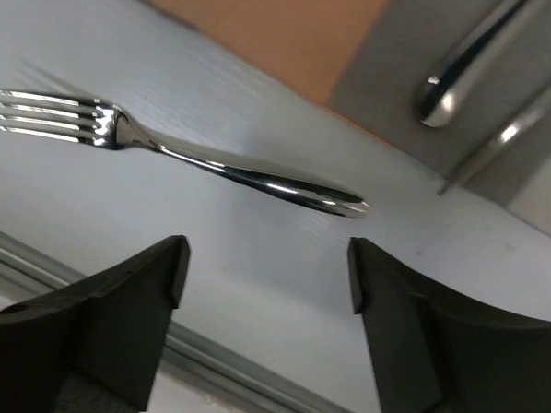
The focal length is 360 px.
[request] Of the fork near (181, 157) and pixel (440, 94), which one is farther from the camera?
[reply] the fork near (181, 157)
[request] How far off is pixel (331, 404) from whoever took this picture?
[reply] 266 millimeters
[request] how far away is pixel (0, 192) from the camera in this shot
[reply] 220 millimeters
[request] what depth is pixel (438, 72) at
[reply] 150 millimeters
